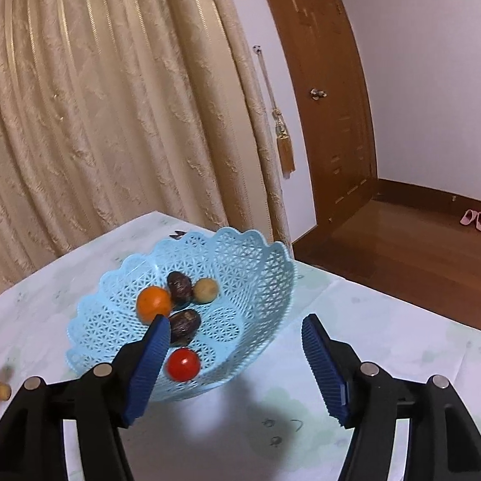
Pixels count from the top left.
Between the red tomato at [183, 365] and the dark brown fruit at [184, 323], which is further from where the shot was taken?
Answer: The dark brown fruit.
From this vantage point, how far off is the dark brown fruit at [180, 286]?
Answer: Approximately 25.2 cm.
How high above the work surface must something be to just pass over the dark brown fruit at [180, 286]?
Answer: Approximately 3.9 cm.
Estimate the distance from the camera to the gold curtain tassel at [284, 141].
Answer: Approximately 114.6 cm.
